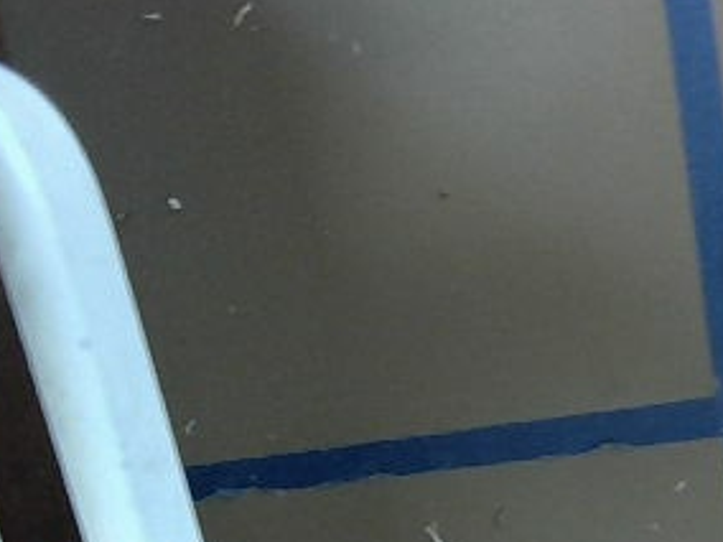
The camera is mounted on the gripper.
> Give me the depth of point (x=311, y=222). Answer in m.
0.291
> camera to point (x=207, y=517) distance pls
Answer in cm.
30.9
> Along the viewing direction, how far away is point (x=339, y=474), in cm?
29.7
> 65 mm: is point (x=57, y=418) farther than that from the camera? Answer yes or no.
Yes
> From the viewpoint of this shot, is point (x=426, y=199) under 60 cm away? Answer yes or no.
Yes
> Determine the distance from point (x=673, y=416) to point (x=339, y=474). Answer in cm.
8.4
